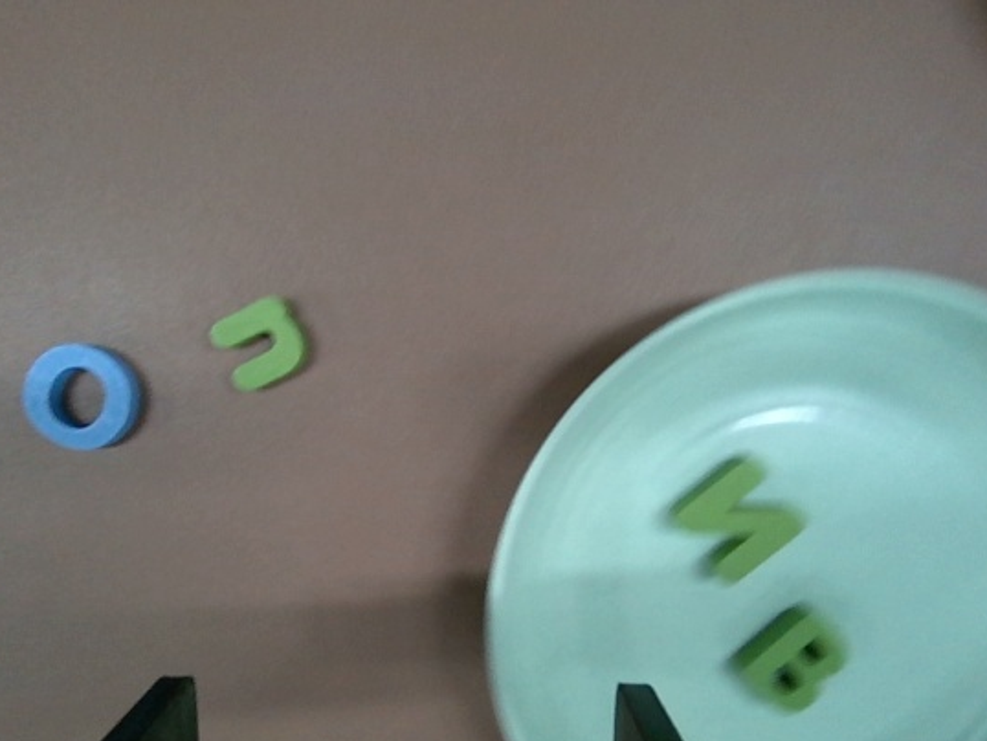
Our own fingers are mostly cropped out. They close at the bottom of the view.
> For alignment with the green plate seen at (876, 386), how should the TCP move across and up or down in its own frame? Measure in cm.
It's 14.0 centimetres right and 7.6 centimetres up in the gripper's frame.
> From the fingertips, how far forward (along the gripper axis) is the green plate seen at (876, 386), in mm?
58 millimetres in the pointing direction.
